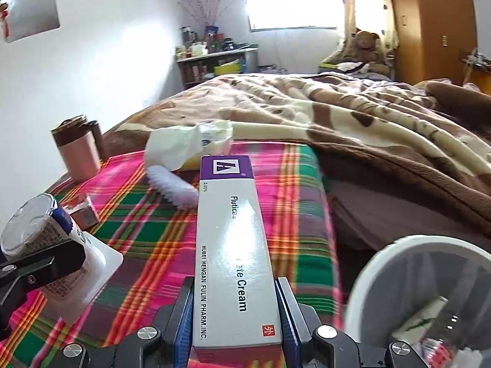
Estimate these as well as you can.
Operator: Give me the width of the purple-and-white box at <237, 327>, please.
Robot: Best guess: 3.3 centimetres.
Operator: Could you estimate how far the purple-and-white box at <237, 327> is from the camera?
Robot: It's 9.1 centimetres away.
